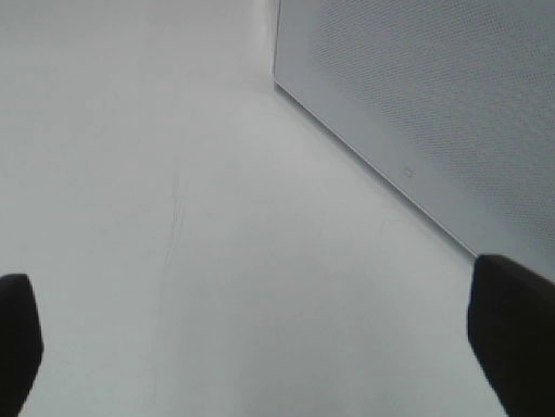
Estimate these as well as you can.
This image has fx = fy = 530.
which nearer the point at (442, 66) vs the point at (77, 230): The point at (442, 66)
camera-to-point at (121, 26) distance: 58.6 cm
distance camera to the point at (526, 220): 36.2 cm
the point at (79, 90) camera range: 51.9 cm
